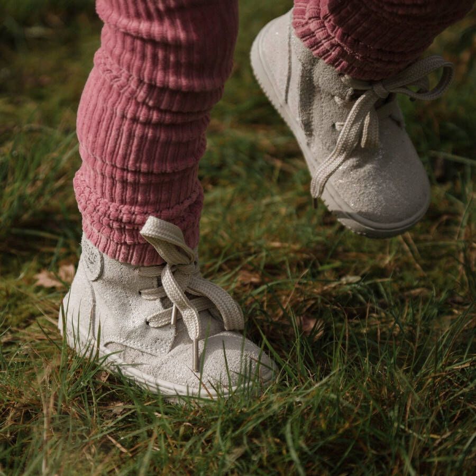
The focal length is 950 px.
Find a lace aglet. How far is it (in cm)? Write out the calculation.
Location: (195, 356)
Edges: (195, 339), (195, 371)
Apparent span = 371 − 339 = 32 px
Actual span ≈ 1.8 cm
Distance = focal length × actual span / apparent span = 950 × 1.8 / 32 = 53.4 cm
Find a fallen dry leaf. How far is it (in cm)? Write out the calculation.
Location: (52, 279)
Edges: (35, 282), (74, 272)
Apparent span = √((74 − 35)² + (282 − 272)²) = 40 px
Actual span ≈ 2.9 cm
Distance = focal length × actual span / apparent span = 950 × 2.9 / 40 = 68.9 cm
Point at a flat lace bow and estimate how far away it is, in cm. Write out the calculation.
Location: (186, 283)
Edges: (149, 216), (197, 371)
Apparent span = √((197 − 149)² + (371 − 216)²) = 162 px
Actual span ≈ 9.2 cm
Distance = focal length × actual span / apparent span = 950 × 9.2 / 162 = 54.0 cm
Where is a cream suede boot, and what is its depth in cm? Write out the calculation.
Location: (349, 130)
Edges: (269, 23), (415, 221)
Apparent span = √((415 − 269)² + (221 − 23)²) = 246 px
Actual span ≈ 16.3 cm
Distance = focal length × actual span / apparent span = 950 × 16.3 / 246 = 62.9 cm
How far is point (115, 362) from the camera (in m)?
0.558
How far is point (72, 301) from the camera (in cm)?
57.4
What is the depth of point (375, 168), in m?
0.626
